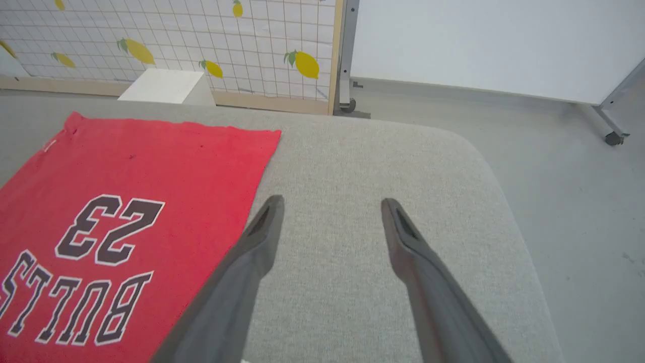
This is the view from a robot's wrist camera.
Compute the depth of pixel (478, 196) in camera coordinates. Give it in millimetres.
I'd estimate 363 millimetres.
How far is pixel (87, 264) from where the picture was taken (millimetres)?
I'd say 252 millimetres.
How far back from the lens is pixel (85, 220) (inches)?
Somewhere near 11.1 inches.
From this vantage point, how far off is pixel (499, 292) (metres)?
Estimated at 0.277 metres.
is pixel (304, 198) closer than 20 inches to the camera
yes
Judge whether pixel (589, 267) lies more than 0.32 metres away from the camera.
yes
